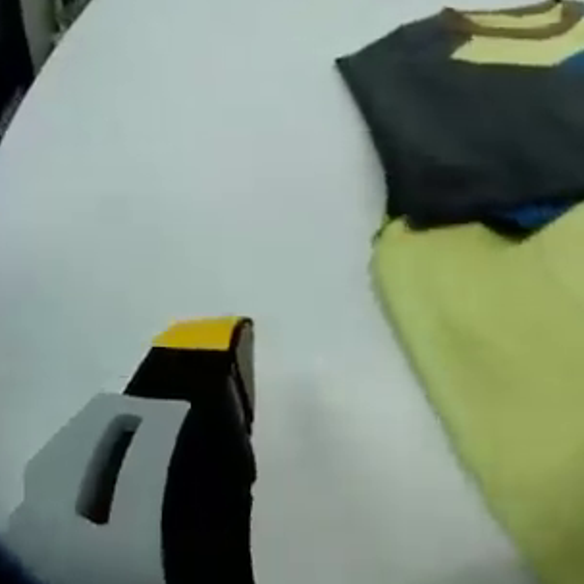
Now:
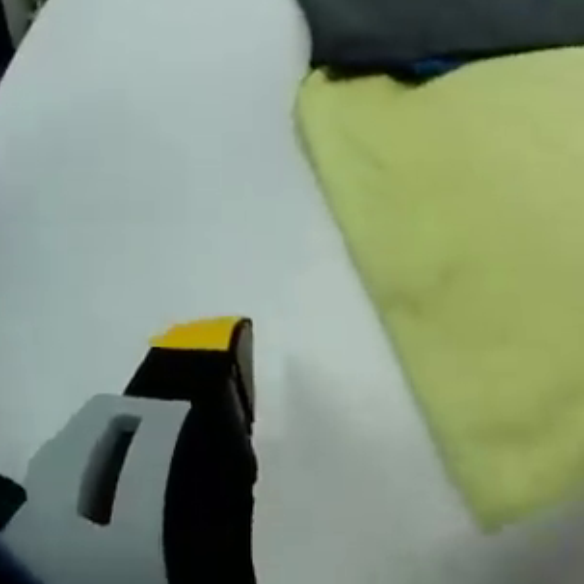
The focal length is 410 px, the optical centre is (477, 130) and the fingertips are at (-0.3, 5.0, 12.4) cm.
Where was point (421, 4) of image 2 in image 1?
[505, 118]
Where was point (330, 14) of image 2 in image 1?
[400, 127]
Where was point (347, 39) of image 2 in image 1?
[429, 171]
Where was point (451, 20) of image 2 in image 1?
[545, 143]
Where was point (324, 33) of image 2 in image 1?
[400, 160]
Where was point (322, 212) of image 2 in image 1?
[416, 397]
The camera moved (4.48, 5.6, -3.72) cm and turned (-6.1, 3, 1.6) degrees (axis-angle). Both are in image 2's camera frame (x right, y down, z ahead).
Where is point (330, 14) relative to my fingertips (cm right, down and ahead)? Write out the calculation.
Same point in image 1: (400, 127)
Lens distortion: too large to triangulate
Depth by eye ≈ 26.6 cm
Right of the camera ≈ -10.3 cm
Down from the camera ≈ -8.1 cm
Offset = (right, down, depth) - fingertips = (-10.3, -8.1, 26.6) - (-0.3, 5.0, 12.4) = (-10.0, -13.1, 14.2) cm
Would the fingertips close on that exact spot? no
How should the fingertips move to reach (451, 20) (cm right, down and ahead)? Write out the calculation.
Same point in image 1: (545, 143)
Lens distortion: small
Corrected for the turn = (545, 143) rotated by (6.1, -3, -1.6) degrees = (523, 98)
Parallax in y = 98 - 20 = 78 px
Pixels from centre = 98 - 130 = -32 px
Depth = (focal length × move down - pixels from centre × move ahead) / parallax = (410 × 5.6 - (-32) × (-3.72)) / 78 = (2296 - 119.04) / 78 = 2176.96 / 78 = 27.9 cm
Right of the camera ≈ -1.8 cm
Down from the camera ≈ -7.7 cm
Offset = (right, down, depth) - fingertips = (-1.8, -7.7, 27.9) - (-0.3, 5.0, 12.4) = (-1.5, -12.7, 15.5) cm
Would the fingertips close on that exact spot? no
